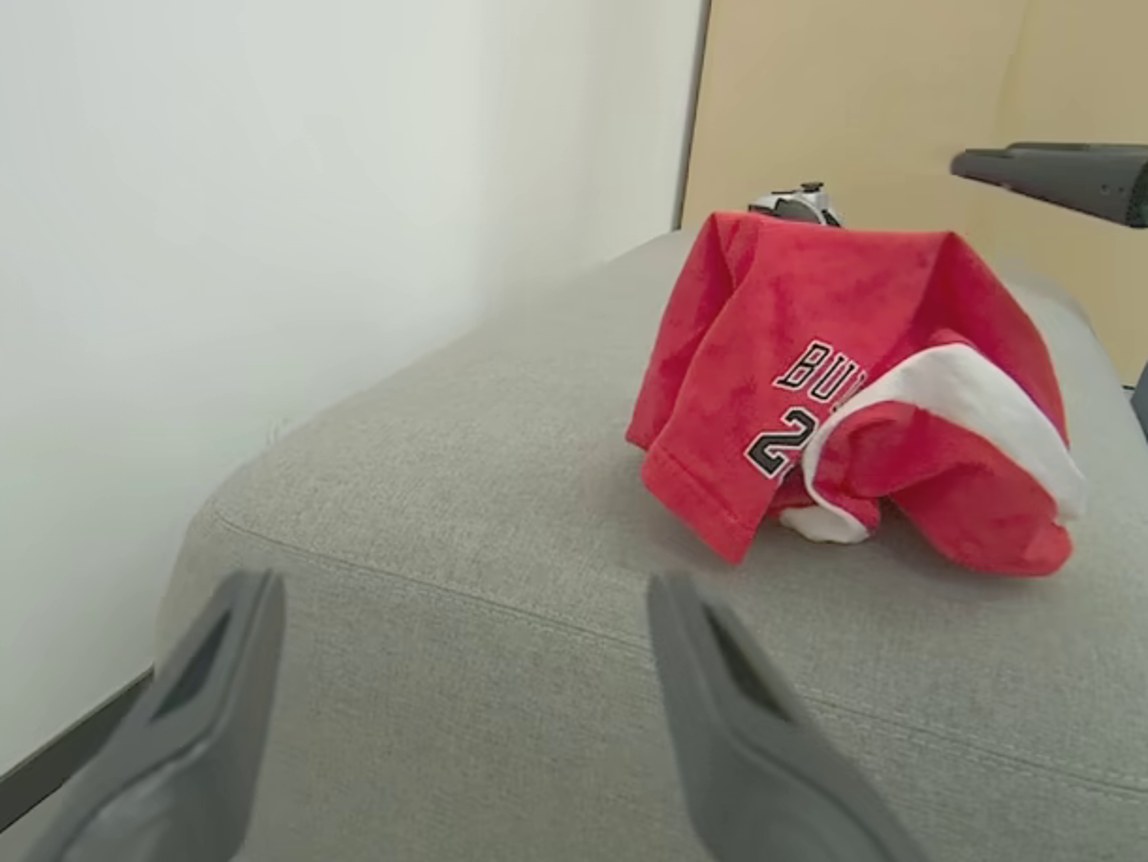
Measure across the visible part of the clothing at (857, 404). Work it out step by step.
Real span: about 14.1 cm
Opposite edges: (852, 540), (865, 232)
Span in the image = sqrt((865 - 852)^2 + (540 - 232)^2) = 308 px
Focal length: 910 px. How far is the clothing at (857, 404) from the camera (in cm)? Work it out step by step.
Distance from the camera = focal length * real span / span in the image = 910 * 14.1 / 308 = 41.7 cm
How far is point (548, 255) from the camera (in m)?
1.385
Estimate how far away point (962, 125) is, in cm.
175.7
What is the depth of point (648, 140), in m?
1.694
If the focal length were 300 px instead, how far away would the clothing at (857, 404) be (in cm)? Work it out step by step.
Distance from the camera = focal length * real span / span in the image = 300 * 14.1 / 308 = 13.7 cm
